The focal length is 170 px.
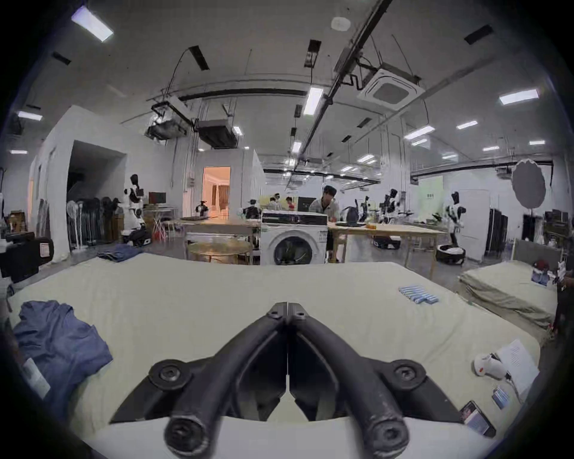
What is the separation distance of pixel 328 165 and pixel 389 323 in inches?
368.70

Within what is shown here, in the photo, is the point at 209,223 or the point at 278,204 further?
the point at 278,204

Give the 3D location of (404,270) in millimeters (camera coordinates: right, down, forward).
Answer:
(728, 252, 873)

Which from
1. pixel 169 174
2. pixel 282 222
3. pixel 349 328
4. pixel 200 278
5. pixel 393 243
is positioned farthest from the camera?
pixel 169 174

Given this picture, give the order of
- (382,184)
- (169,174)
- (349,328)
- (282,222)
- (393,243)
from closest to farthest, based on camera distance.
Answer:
(349,328) → (282,222) → (393,243) → (169,174) → (382,184)

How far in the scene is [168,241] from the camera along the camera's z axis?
3579 millimetres

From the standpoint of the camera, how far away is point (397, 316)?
44.9cm

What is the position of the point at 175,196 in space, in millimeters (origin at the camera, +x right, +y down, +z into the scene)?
(-3976, -1175, 5170)

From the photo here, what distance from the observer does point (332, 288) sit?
683 mm

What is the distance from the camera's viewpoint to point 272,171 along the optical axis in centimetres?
846.7

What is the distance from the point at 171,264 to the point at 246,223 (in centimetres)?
82.2

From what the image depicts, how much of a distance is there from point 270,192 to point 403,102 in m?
7.09

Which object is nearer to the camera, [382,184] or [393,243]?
[393,243]

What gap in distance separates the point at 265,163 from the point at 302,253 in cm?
841.5

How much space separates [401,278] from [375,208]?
6.58m

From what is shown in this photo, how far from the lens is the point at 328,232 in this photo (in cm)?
153.7

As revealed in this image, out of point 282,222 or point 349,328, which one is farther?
point 282,222

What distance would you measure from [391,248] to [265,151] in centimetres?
792.8

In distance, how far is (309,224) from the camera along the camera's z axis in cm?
145.6

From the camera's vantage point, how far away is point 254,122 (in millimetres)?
7278

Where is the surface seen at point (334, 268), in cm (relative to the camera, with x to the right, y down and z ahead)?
(27.2, 22.0, 93.1)

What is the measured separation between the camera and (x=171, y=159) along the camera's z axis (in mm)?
4949

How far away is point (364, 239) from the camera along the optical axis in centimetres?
544.9
